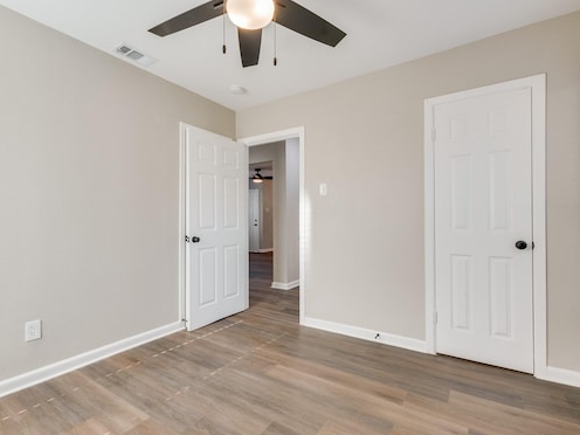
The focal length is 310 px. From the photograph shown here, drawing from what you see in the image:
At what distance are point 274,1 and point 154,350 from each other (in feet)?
8.63

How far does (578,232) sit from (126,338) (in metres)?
3.41

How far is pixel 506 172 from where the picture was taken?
2.26 m

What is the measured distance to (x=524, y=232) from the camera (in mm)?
2211

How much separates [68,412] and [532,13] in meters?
3.78

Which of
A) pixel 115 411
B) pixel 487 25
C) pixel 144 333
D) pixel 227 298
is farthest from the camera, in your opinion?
pixel 227 298

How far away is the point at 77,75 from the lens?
7.41ft

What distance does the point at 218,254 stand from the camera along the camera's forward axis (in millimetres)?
3320

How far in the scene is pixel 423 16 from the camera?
2061mm

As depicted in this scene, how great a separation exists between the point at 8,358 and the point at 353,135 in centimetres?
308

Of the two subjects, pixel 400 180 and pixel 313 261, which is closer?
pixel 400 180

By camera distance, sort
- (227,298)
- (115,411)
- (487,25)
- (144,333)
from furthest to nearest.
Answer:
(227,298)
(144,333)
(487,25)
(115,411)

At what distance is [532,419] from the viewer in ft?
5.73

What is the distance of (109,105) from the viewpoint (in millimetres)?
2463

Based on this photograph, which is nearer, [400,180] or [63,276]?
[63,276]

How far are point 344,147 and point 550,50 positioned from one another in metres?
1.55

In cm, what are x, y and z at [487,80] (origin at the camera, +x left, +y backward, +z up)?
(-145, -233, 102)

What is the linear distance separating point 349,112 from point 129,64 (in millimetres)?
1993

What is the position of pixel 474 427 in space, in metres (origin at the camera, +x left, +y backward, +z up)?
(-0.97, -1.68, -1.11)

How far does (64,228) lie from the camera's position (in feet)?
7.20

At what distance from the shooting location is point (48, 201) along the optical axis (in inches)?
82.8

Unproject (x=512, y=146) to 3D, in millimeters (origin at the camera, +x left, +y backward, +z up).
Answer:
(-1569, -2238, 502)

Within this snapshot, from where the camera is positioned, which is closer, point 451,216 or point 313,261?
point 451,216
